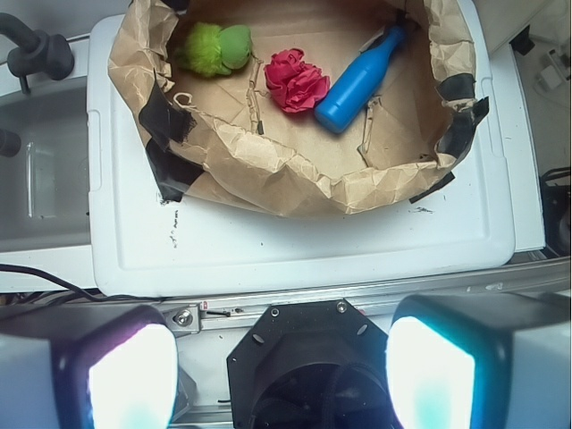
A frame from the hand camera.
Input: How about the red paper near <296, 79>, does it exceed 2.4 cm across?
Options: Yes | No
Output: Yes
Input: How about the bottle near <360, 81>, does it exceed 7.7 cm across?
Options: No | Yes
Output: No
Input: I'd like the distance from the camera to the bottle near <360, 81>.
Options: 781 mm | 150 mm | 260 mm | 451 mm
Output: 260 mm
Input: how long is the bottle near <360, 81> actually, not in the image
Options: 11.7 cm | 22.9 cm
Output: 11.7 cm
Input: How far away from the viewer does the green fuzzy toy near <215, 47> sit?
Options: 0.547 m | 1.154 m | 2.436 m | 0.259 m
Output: 0.259 m
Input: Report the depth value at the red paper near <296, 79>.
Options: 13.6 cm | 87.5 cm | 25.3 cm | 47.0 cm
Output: 25.3 cm
